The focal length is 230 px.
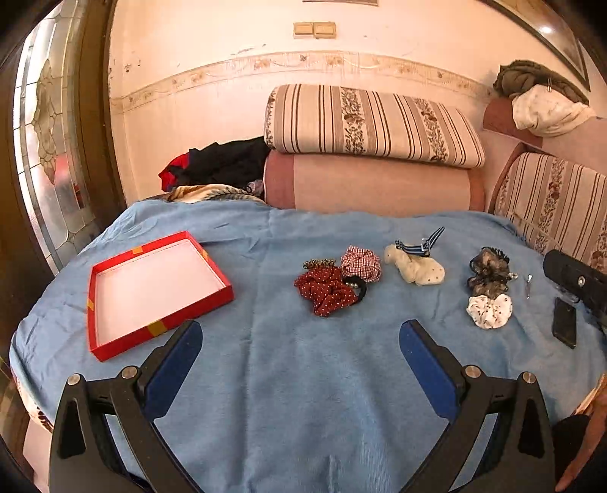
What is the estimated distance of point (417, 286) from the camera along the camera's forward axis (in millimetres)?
393

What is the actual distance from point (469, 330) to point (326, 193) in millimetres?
550

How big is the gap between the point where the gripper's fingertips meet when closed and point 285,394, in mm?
165

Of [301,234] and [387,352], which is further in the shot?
[301,234]

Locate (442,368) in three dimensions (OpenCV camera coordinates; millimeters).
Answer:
(50, 40, 64)

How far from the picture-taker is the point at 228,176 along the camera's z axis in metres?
0.765

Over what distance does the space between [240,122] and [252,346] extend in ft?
3.006

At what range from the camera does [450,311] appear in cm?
33.6

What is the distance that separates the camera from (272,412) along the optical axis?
0.213 metres

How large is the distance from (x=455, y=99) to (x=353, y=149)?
0.674 m

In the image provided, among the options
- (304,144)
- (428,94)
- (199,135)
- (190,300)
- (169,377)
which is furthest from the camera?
(199,135)

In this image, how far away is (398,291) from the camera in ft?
1.266

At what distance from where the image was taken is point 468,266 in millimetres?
434

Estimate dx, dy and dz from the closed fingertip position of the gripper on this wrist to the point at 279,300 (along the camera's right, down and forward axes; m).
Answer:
(-0.037, 0.041, 0.242)

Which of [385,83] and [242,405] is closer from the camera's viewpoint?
[242,405]

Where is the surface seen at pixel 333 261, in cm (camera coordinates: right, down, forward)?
(5.6, 1.3, 40.8)

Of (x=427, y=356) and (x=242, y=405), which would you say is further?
(x=242, y=405)

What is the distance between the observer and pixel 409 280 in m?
0.388

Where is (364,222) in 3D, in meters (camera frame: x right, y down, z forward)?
(0.171, -0.085, 0.618)

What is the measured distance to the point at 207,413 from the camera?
201 millimetres

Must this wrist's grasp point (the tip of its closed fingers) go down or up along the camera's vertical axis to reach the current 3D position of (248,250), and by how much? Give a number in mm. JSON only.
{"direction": "up", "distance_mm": 43}

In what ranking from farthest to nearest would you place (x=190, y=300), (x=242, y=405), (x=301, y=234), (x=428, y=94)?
(x=428, y=94), (x=301, y=234), (x=190, y=300), (x=242, y=405)

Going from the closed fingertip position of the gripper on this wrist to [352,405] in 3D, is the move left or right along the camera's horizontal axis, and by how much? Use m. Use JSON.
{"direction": "right", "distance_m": 0.058}

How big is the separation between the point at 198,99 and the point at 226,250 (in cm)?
80.6

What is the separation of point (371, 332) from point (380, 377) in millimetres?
77

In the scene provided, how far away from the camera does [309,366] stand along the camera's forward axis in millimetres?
271

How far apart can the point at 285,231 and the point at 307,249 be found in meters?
0.096
